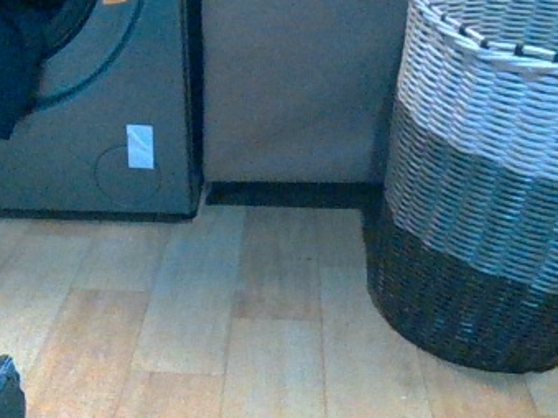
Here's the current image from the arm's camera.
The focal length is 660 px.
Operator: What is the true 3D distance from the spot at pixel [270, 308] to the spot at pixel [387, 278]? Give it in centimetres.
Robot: 17.2 centimetres
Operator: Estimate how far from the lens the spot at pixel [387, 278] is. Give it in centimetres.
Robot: 91.8 centimetres
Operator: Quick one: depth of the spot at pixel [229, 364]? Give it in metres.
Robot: 0.860 metres
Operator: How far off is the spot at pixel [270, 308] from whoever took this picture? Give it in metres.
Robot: 0.955 metres
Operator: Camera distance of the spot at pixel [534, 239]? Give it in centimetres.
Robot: 74.0 centimetres
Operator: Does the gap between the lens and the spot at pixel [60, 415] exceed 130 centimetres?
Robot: No
